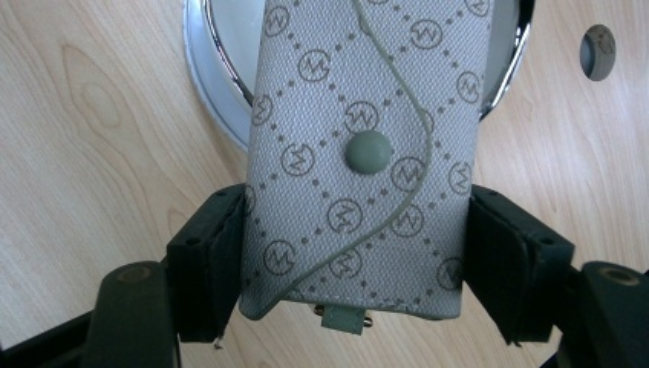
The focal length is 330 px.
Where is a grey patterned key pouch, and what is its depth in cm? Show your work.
Location: (368, 98)
Edge pixels: (249, 148), (470, 168)
Size in the image = sqrt((470 - 249)**2 + (168 - 148)**2) = 222 px
Real size ~ 5.5 cm
Distance = focal length * real size / size in the image = 330 * 5.5 / 222 = 8.2 cm
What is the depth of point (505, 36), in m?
0.13
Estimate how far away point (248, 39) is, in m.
0.14
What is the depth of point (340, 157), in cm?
8.1
